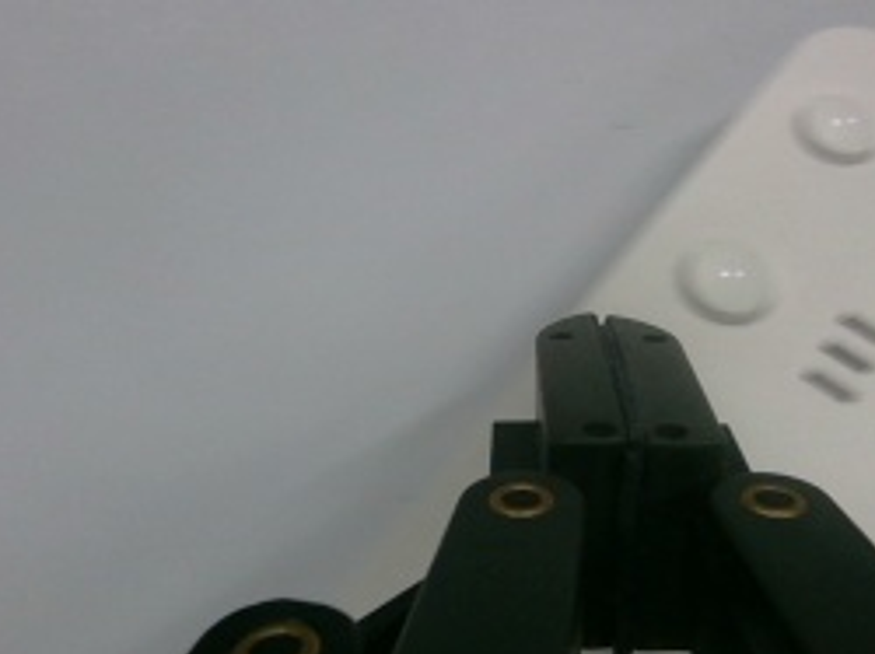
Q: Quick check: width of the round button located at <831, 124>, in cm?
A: Looks like 1.4 centimeters.
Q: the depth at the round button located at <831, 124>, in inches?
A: It's 5.5 inches away.
